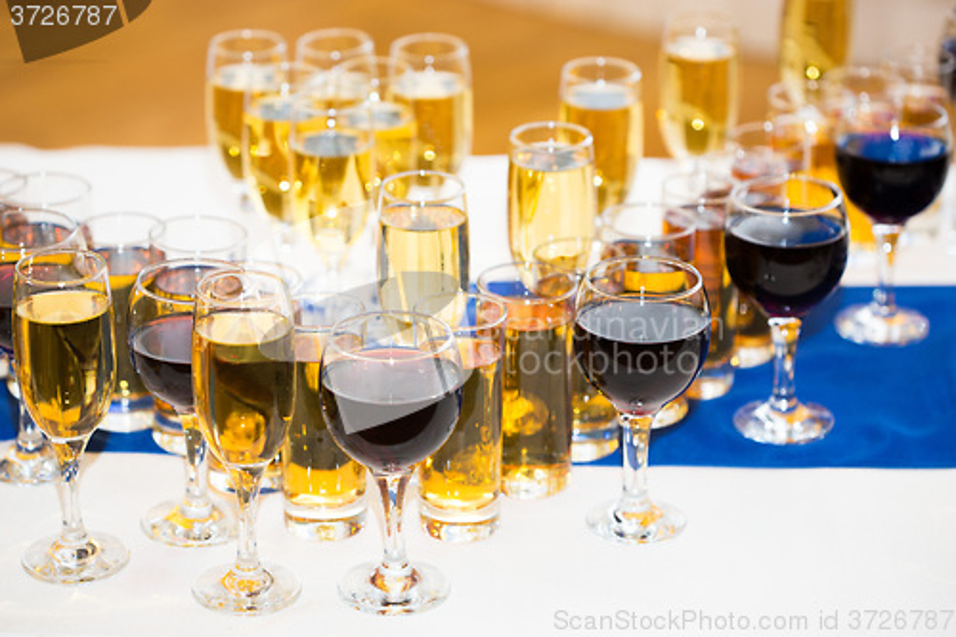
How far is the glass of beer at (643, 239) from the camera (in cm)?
157.6
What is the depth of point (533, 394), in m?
1.48
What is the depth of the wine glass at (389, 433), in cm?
132.8
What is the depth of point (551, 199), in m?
1.60
